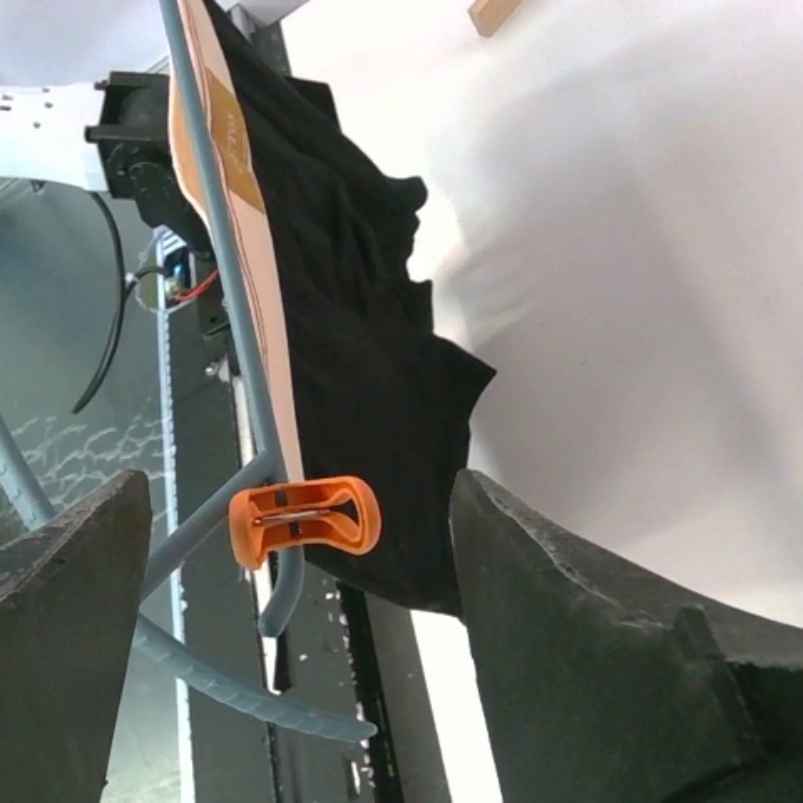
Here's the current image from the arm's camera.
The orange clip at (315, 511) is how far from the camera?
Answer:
0.15 meters
